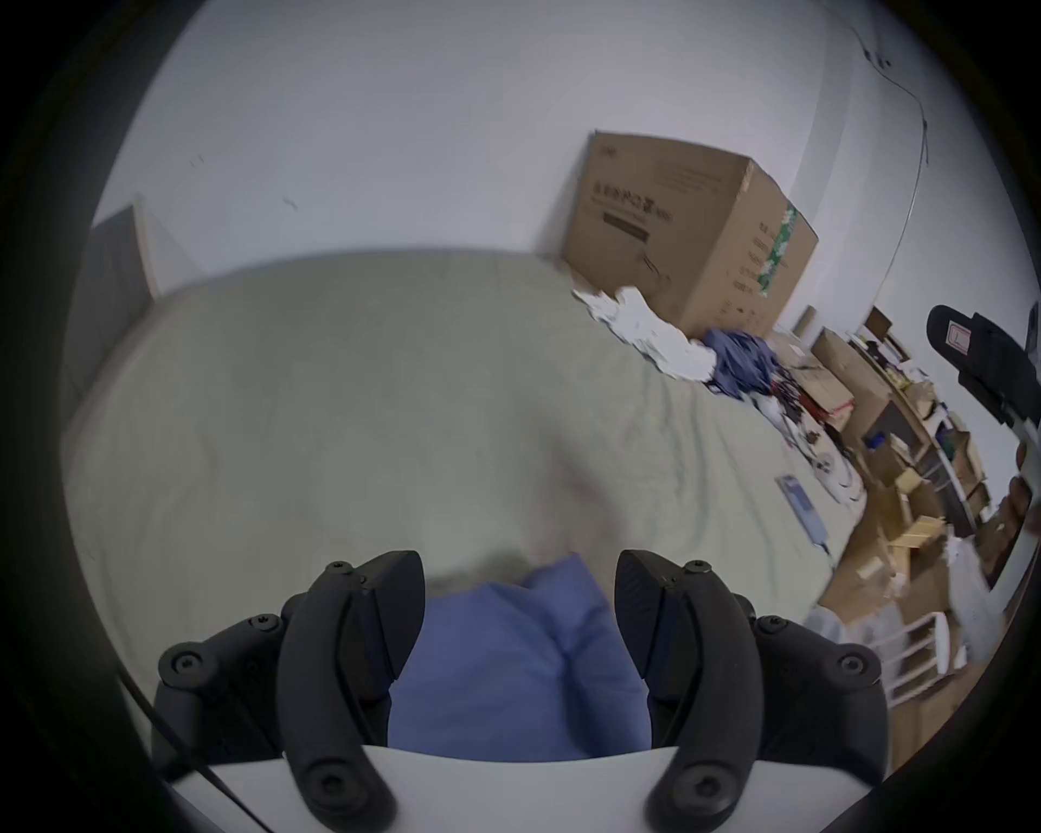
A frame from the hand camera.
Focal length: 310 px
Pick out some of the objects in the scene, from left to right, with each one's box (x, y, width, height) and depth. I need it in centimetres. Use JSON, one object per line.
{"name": "cardboard box", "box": [564, 133, 253, 204], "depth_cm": 50.7}
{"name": "white cloth", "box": [574, 286, 143, 96], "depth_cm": 66.1}
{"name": "blue cloth", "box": [702, 329, 75, 70], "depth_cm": 60.7}

